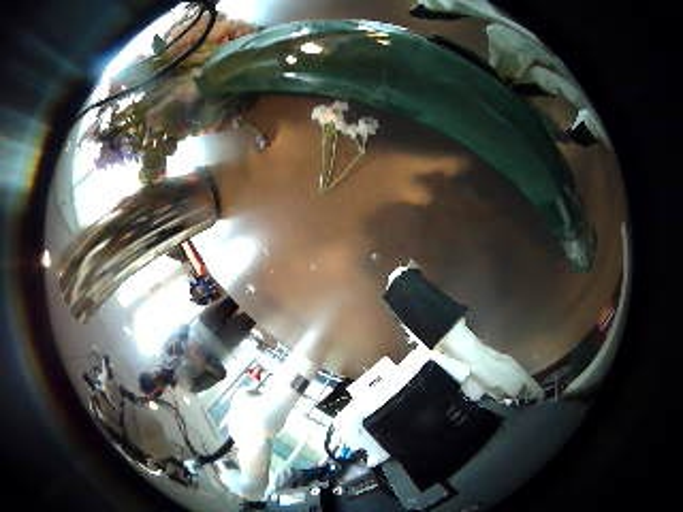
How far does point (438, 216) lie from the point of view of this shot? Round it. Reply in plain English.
Roughly 8 centimeters.
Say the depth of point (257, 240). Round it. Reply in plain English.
18 centimeters from the camera.
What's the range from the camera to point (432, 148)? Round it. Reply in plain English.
About 7 centimeters from the camera.
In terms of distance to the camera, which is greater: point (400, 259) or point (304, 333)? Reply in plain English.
Point (304, 333) is farther.
